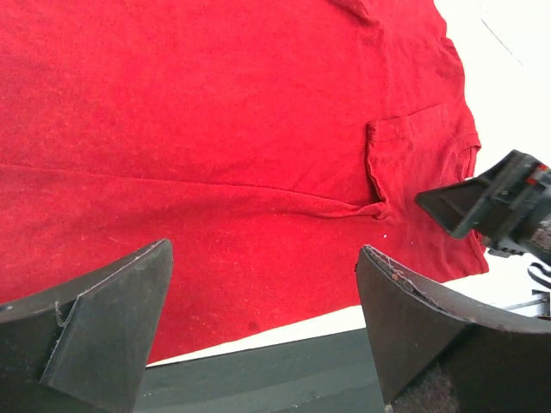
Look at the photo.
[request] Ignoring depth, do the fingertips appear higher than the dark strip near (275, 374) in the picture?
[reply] Yes.
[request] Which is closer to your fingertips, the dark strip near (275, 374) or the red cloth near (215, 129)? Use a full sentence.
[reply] Comparing the dark strip near (275, 374) with the red cloth near (215, 129), the fingertips are nearer to the red cloth.
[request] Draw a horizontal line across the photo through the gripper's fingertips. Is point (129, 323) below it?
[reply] Yes.
